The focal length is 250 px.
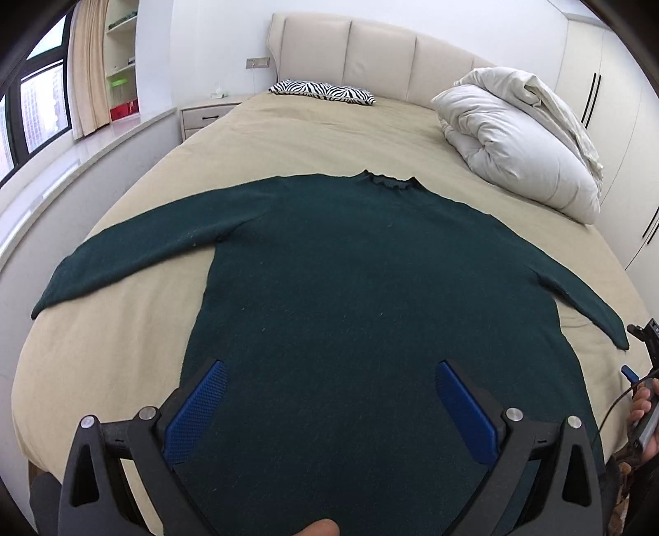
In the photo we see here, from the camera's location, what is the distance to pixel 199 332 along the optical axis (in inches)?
8.23

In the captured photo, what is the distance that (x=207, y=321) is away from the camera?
8.55 inches

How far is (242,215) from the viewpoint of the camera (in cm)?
32.0

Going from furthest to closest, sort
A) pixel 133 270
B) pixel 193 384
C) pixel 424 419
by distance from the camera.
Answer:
pixel 133 270 → pixel 424 419 → pixel 193 384

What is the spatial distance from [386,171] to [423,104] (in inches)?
56.20

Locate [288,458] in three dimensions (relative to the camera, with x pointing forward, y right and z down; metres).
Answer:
(0.153, -0.030, 0.125)

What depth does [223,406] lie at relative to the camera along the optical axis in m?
0.170

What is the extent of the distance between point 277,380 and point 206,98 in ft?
7.410

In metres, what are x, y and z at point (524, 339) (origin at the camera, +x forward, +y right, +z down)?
(0.242, 0.240, 0.065)

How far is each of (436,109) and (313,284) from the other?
89.6 centimetres

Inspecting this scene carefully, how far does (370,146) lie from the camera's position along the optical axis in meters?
0.592

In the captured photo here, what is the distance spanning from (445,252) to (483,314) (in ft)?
0.340

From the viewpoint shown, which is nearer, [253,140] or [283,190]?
[283,190]

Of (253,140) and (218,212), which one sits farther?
(253,140)

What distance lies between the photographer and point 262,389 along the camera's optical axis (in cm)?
18.5

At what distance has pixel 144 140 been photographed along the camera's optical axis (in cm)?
109.2

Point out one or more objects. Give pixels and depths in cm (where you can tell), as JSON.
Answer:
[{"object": "bed", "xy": [136, 363], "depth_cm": 18.0}, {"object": "headboard", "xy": [371, 54]}, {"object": "collar", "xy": [389, 182], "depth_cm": 44.4}, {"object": "dark green sweater", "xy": [363, 289], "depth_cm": 26.4}]

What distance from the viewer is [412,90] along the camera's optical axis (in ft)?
4.223
